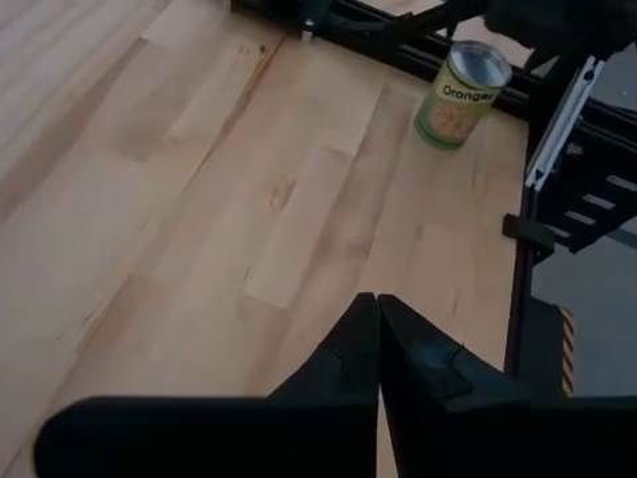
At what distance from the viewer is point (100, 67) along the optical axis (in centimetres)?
46.9

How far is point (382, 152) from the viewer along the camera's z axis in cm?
48.5

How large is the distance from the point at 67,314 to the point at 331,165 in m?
0.277

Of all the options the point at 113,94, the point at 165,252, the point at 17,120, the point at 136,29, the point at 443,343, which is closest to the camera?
the point at 443,343

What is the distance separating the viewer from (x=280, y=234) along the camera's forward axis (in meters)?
0.411

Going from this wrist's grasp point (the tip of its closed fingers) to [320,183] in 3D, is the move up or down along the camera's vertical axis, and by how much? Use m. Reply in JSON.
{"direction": "up", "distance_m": 0.077}

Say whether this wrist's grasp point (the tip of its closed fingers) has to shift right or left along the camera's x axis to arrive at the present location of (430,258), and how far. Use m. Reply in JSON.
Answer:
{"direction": "right", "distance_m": 0.097}

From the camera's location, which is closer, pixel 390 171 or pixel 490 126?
pixel 390 171

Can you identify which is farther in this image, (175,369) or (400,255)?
(400,255)

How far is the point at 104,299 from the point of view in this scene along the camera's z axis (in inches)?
13.98

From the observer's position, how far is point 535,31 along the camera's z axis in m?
0.358

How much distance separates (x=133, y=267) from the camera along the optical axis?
37.2 centimetres

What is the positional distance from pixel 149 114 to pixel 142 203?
0.108 metres

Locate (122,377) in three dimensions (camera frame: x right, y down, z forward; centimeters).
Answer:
(-14.7, 10.5, 33.0)

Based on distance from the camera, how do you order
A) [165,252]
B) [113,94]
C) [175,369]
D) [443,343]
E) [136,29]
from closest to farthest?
[443,343], [175,369], [165,252], [113,94], [136,29]

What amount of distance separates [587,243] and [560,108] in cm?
30.3

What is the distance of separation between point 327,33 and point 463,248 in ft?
1.068

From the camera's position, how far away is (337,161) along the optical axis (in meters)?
0.465

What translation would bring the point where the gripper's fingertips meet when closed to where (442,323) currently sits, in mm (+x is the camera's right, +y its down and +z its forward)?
(101, 59, 290)

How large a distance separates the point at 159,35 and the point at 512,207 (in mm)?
454

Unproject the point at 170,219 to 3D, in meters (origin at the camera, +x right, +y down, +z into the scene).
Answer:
(-0.134, -0.017, 0.399)

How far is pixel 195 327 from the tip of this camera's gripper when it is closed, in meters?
0.280

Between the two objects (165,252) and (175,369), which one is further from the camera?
(165,252)

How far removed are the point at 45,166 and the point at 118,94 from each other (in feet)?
0.350

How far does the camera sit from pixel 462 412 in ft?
0.171

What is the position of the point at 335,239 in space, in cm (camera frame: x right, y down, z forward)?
(1.7, 0.1, 42.0)

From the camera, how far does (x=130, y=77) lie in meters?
0.469
